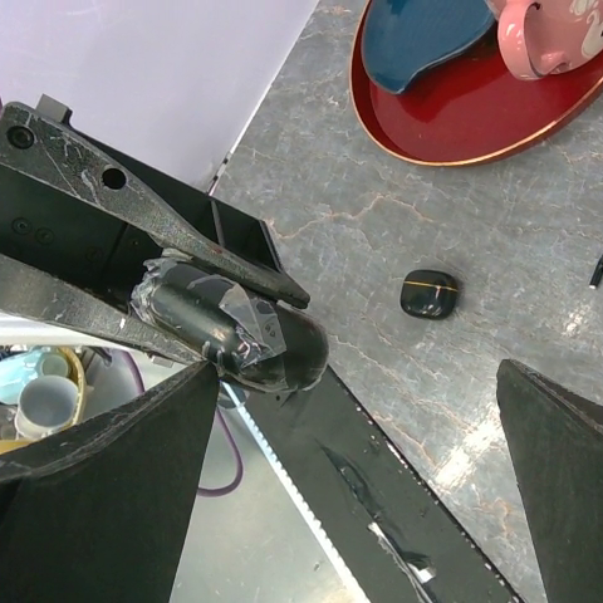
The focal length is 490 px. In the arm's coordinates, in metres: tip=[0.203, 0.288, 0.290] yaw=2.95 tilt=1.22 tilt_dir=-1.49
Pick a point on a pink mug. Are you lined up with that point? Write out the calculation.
Pink mug: pixel (548, 37)
Where the gripper would land if lowered vertically: (580, 407)
Gap right in the picture ≈ 0.026 m, ignoring height (the point only appears left of the landing spot because of the viewpoint)
Gap up in the picture ≈ 0.265 m
Picture right, in the arm's axes = (cos(yaw), sin(yaw)) = (cos(2.95), sin(2.95)) = (-0.982, 0.190)
Picture up, in the arm's axes = (-sin(yaw), cos(yaw)) = (-0.190, -0.982)
Move = gap right × picture right + gap up × picture up = 0.026 × (-0.982, 0.190) + 0.265 × (-0.190, -0.982) = (-0.076, -0.255) m
New position = tip + move = (0.203, 0.288) + (-0.076, -0.255) = (0.127, 0.033) m
Distance to move = √((-0.076)² + (-0.255)²) = 0.266 m
Lined up (within 0.02 m)? 0.266 ≥ 0.02, so no
